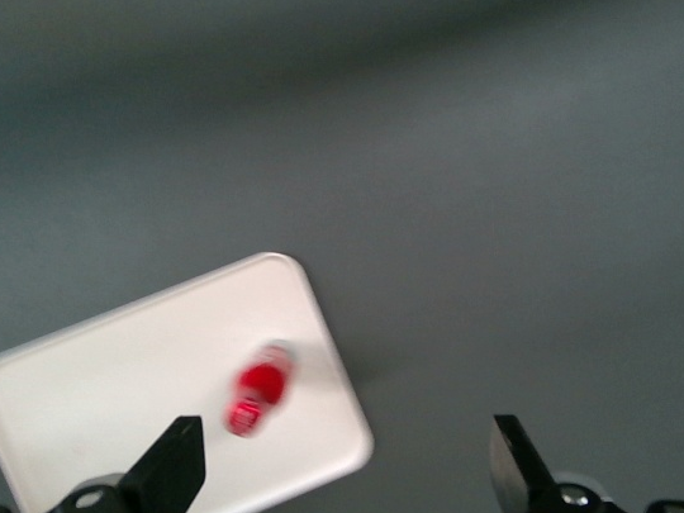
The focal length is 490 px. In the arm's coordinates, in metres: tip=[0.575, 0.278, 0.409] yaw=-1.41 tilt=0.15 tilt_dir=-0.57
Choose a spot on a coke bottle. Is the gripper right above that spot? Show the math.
Coke bottle: pixel (259, 392)
Spot straight below the gripper: (332, 297)
Error right in the picture ≈ -0.071 m
Error up in the picture ≈ -0.078 m
Picture right, in the arm's axes = (cos(yaw), sin(yaw)) = (cos(-1.41), sin(-1.41)) = (0.160, -0.987)
Picture up, in the arm's axes = (-sin(yaw), cos(yaw)) = (0.987, 0.160)
Move = error right × picture right + error up × picture up = -0.071 × (0.160, -0.987) + (-0.078) × (0.987, 0.160) = (-0.088, 0.058) m
Goal = tip + move = (0.575, 0.278) + (-0.088, 0.058) = (0.487, 0.336) m
Distance to move = √((-0.088)² + 0.058²) = 0.105 m
Lined up (within 0.02 m)? 0.105 ≥ 0.02, so no
